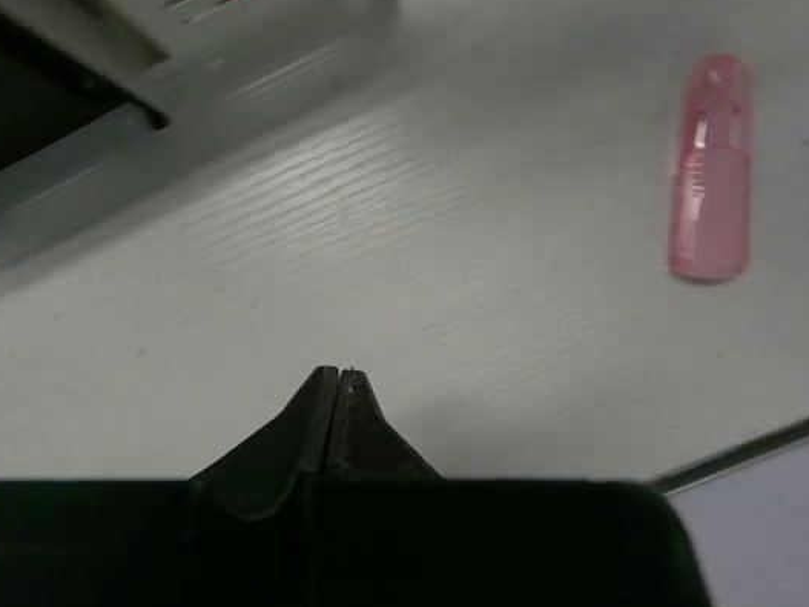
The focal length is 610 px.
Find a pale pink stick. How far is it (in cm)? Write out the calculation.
Pixel: (711, 171)
Opposite edges: (708, 282), (714, 56)
Apparent size = sqrt((714 - 708)^2 + (282 - 56)^2) = 226 px
Physical size ≈ 8.7 cm
Distance = focal length * physical size / apparent size = 610 * 8.7 / 226 = 23.5 cm
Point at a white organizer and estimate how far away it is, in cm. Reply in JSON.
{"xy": [266, 2], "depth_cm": 21.9}
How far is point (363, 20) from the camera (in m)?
0.249
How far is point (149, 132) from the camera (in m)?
0.260
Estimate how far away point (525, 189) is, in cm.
24.5
